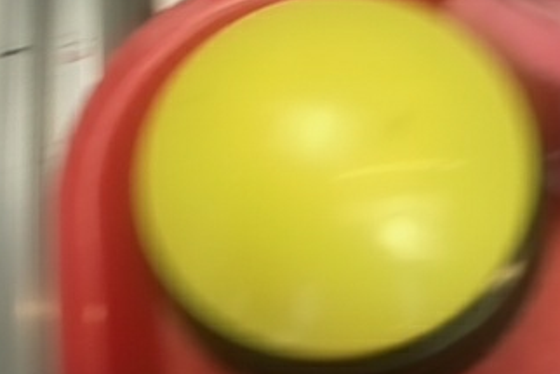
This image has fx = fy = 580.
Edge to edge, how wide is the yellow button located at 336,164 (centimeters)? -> 7.0 centimeters
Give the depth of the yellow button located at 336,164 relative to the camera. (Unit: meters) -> 0.095 meters
